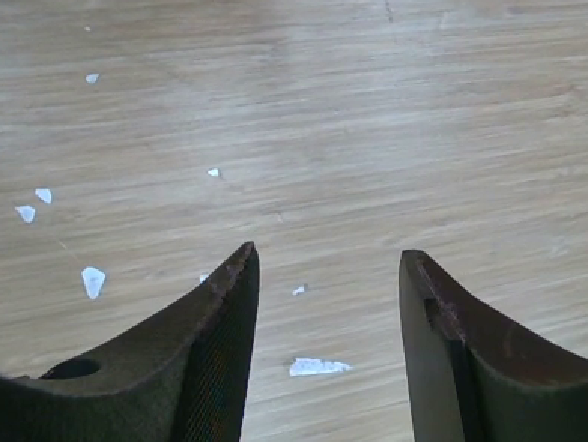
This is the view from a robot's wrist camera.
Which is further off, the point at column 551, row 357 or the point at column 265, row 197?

point at column 265, row 197

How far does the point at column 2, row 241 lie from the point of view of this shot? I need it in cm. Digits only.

24.5

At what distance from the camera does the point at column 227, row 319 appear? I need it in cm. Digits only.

10.3

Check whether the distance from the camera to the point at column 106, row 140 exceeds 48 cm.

no

